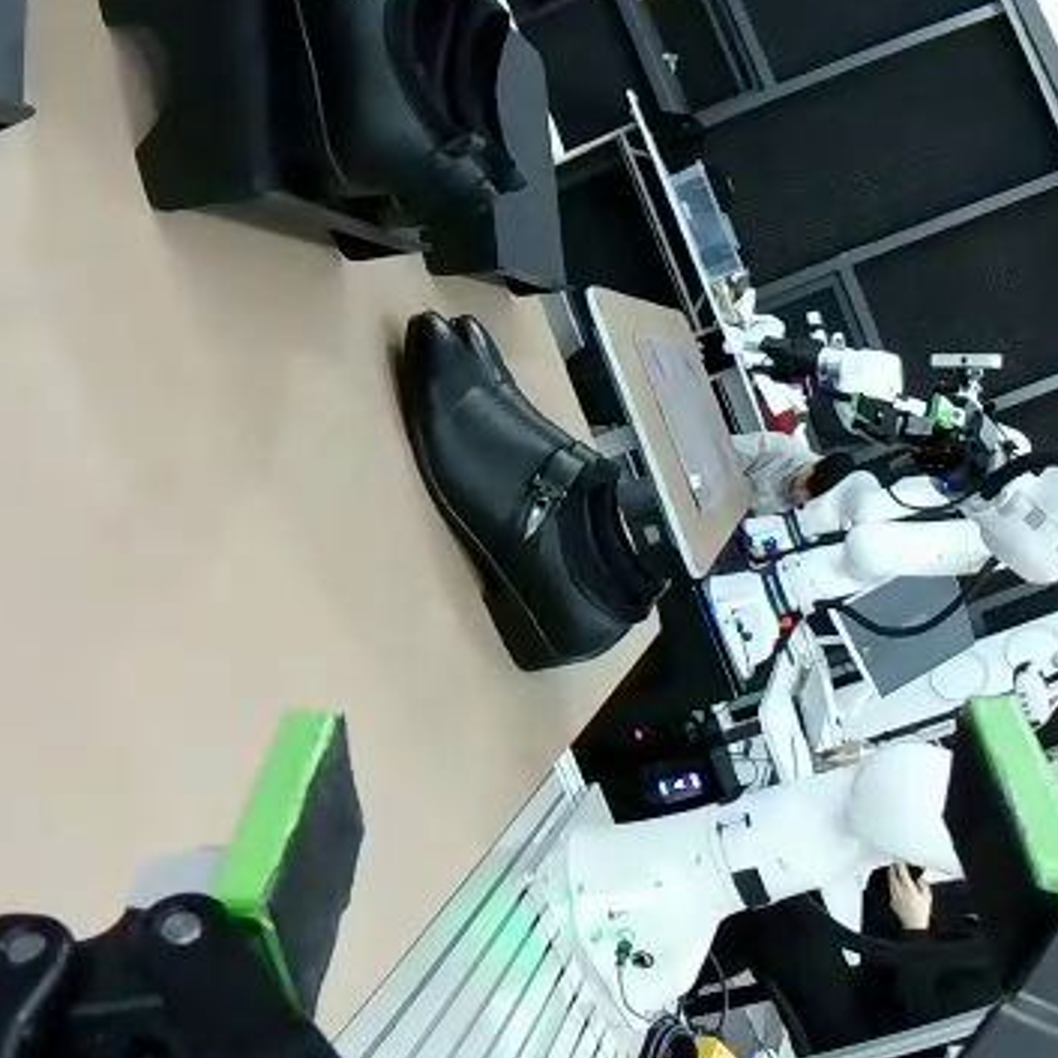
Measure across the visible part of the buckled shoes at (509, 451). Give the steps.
Real size ≈ 25.7 cm
Edges: (445, 322), (607, 647)
Size in the image = √((607 - 445)² + (647 - 322)²) = 363 px
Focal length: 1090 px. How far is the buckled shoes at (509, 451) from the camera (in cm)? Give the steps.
Distance from the camera = focal length · real size / size in the image = 1090 · 25.7 / 363 = 77.2 cm
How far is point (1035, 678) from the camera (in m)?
2.90
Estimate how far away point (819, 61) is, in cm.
497.7
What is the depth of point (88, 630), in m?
0.37
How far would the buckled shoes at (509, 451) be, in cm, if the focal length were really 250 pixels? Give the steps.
Distance from the camera = focal length · real size / size in the image = 250 · 25.7 / 363 = 17.7 cm
